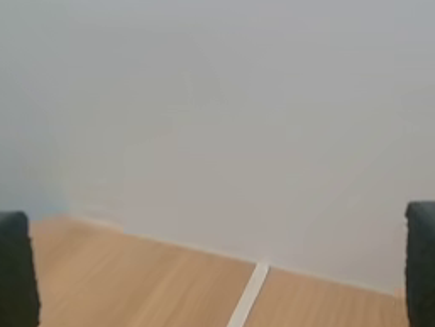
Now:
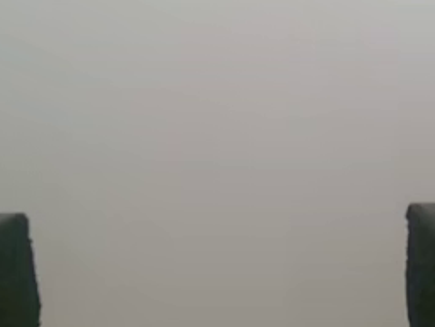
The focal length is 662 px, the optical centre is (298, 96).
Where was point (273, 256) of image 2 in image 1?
out of view
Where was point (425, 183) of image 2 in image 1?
out of view
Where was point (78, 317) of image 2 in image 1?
out of view
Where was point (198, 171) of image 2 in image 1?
out of view
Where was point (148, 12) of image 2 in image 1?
out of view
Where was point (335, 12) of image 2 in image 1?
out of view
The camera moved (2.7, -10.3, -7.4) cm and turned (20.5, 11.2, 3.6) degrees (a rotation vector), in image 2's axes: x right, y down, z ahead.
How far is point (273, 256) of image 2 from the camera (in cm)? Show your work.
In image 1: out of view, so can't triangulate
Depth: about 55.5 cm
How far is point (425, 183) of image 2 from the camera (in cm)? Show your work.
In image 1: out of view, so can't triangulate
Depth: about 55.0 cm
